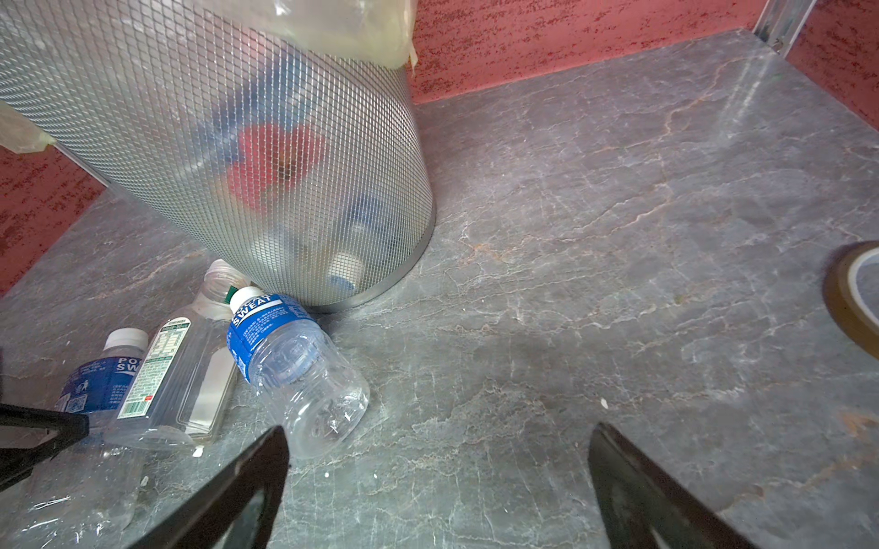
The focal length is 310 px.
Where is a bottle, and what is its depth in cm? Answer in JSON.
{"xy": [312, 391], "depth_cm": 20.3}
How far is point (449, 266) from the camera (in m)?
0.306
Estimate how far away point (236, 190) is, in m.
0.190
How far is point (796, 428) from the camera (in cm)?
17.9
